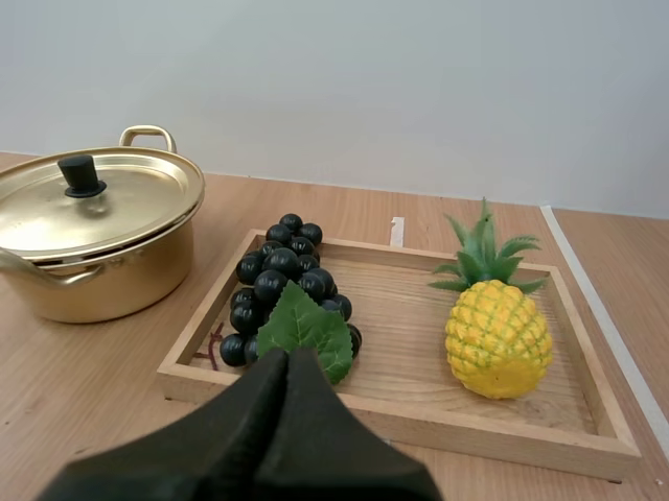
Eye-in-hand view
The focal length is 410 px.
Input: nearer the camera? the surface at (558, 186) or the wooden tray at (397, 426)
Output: the wooden tray at (397, 426)
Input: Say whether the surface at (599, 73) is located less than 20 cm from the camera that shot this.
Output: no
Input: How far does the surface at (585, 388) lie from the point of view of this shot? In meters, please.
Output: 0.246 m
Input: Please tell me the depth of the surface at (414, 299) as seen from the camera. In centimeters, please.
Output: 31.6 cm
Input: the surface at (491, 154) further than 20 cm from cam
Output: yes
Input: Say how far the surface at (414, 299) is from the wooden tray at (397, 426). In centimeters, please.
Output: 11.5 cm
